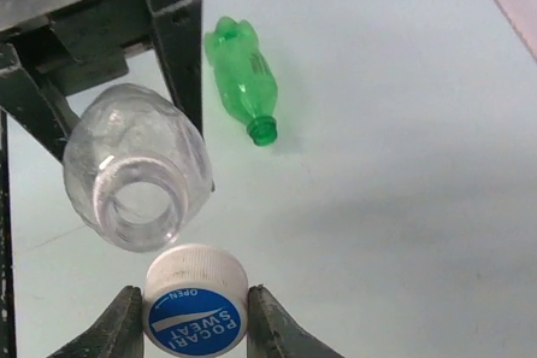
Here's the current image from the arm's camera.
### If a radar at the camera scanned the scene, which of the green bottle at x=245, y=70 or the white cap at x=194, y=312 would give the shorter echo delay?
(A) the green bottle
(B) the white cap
(B) the white cap

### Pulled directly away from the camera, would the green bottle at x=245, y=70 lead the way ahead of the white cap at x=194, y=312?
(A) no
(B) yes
(B) yes

